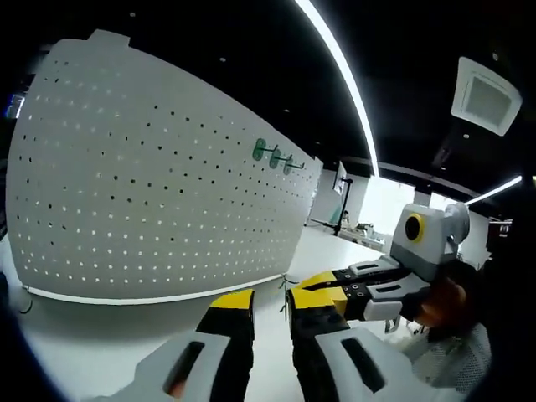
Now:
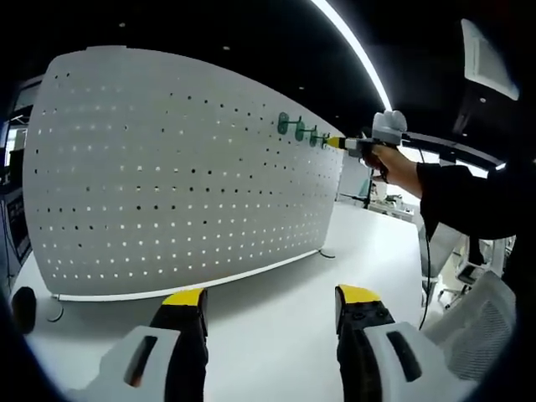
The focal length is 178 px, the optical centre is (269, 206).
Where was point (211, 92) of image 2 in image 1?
[194, 110]
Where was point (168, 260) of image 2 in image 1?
[134, 272]
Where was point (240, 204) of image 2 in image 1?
[208, 225]
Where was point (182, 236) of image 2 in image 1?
[149, 250]
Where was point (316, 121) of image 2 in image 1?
[292, 150]
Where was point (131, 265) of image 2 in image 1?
[98, 271]
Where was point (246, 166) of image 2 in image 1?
[218, 188]
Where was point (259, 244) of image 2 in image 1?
[223, 266]
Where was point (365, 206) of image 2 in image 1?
[335, 233]
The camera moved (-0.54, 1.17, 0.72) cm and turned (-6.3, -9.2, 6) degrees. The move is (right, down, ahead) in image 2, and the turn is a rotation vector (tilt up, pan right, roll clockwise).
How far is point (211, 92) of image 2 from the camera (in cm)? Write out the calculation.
Same point in image 1: (194, 110)
Lens distortion: too large to triangulate
Depth ≈ 20.8 cm
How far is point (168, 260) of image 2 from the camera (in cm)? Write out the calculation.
Same point in image 1: (134, 272)
Lens distortion: too large to triangulate
Depth ≈ 23.4 cm
